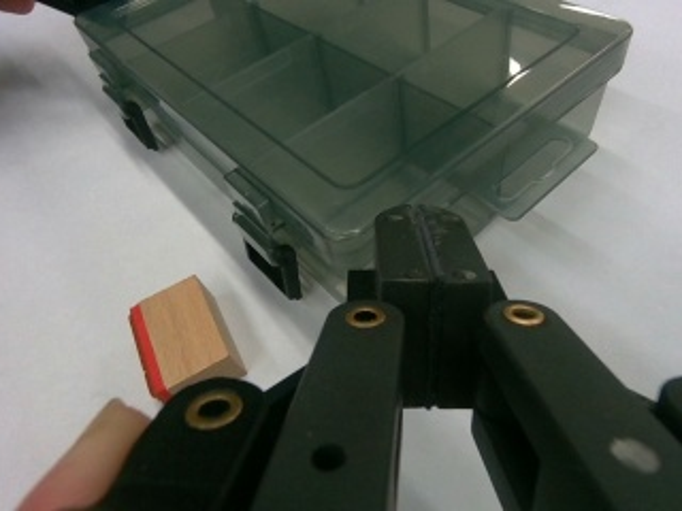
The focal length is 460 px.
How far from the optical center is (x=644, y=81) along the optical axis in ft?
0.666

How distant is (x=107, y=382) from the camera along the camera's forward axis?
158 mm

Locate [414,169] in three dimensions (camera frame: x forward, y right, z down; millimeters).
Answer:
(128, 21, -24)

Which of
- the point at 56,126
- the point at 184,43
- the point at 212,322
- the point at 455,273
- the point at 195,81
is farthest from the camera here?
the point at 56,126

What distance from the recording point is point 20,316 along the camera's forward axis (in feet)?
0.597

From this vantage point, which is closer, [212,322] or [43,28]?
[212,322]

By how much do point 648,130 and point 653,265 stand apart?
0.072 m

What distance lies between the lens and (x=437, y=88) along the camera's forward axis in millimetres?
157

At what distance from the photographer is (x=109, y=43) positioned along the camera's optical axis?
0.206 m

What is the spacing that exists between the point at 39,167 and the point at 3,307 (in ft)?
0.274

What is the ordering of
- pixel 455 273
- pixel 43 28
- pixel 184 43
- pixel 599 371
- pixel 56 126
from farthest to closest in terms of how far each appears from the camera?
pixel 43 28 > pixel 56 126 > pixel 184 43 > pixel 455 273 > pixel 599 371

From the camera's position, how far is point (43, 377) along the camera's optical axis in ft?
0.537

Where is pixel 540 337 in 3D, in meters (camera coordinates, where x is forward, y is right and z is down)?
(0.066, 0.029, 0.012)

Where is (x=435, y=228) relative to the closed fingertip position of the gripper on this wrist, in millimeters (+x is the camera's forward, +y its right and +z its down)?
(-15, 1, -12)

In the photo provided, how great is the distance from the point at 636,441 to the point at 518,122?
10.9 cm

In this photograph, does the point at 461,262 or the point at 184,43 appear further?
the point at 184,43

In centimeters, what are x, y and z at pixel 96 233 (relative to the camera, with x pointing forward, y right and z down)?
(20.2, -10.1, -0.9)

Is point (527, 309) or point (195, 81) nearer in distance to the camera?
point (527, 309)

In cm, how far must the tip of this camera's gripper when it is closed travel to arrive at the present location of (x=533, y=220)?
7.9

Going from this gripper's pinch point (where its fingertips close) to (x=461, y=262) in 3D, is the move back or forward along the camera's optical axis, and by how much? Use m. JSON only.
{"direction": "back", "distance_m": 0.029}

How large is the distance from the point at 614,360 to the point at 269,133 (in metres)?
0.126

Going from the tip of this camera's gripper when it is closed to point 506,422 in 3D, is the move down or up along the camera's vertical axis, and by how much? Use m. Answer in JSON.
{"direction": "down", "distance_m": 0.019}

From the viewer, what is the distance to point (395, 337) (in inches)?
2.69

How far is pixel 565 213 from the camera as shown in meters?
0.166

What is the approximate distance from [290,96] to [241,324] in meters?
0.098

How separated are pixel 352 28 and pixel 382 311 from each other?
163 mm

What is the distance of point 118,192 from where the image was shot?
0.708ft
